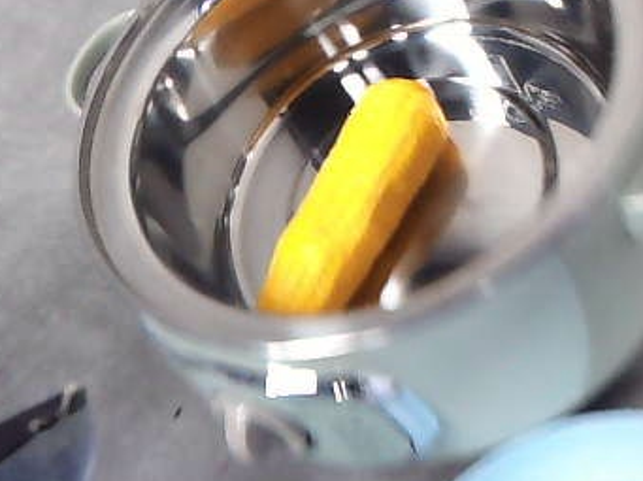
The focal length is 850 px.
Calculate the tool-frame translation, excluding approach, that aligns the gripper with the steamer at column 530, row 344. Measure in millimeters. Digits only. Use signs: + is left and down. -47, 64
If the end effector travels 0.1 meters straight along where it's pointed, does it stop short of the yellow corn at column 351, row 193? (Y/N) Y
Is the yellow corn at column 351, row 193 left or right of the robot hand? left
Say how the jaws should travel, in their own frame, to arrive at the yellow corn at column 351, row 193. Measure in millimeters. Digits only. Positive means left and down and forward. 17, 36, 226
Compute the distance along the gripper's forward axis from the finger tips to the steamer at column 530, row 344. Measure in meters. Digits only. 0.144
